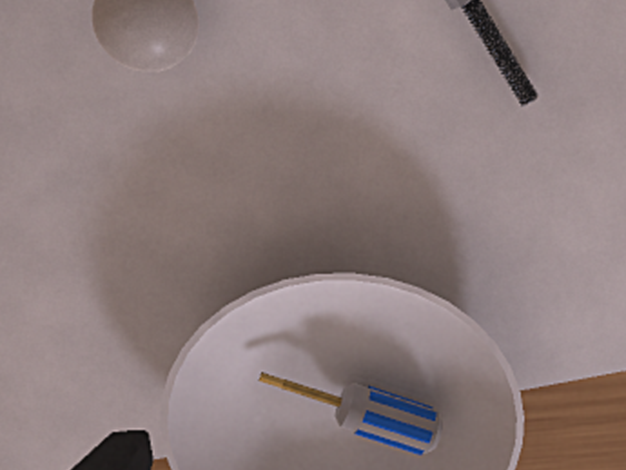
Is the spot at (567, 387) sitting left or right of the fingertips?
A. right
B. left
A.

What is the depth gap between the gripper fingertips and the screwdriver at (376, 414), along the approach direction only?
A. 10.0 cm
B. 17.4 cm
B.

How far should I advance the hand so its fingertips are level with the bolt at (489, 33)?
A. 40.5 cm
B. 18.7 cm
B.

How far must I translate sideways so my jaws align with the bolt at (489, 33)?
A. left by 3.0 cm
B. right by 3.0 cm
B.

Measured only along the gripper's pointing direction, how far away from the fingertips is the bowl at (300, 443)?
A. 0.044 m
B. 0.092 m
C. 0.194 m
C.

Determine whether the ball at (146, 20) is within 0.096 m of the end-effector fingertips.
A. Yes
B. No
B.

